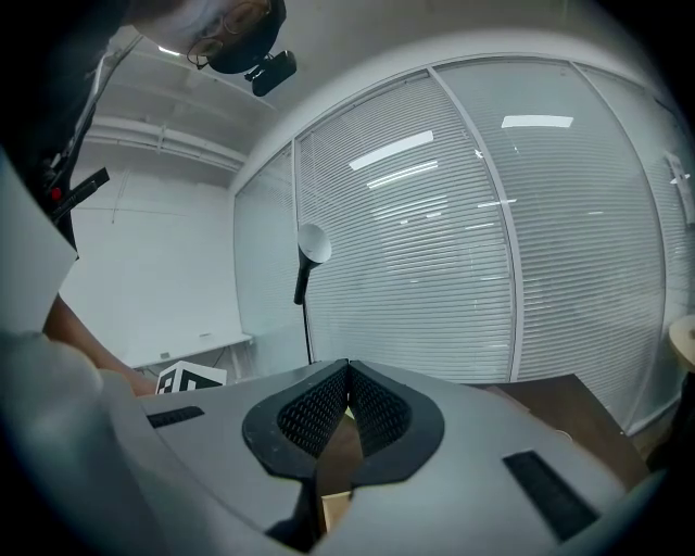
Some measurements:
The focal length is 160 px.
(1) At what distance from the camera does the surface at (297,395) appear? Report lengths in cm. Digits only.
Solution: 5.7
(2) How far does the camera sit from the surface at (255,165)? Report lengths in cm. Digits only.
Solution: 132.0
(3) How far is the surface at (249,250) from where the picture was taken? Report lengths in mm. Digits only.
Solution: 1351
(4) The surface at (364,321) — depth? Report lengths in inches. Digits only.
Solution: 31.0
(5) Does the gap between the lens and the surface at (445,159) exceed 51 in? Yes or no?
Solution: No.
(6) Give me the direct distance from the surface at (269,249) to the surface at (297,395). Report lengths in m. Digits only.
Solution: 1.288
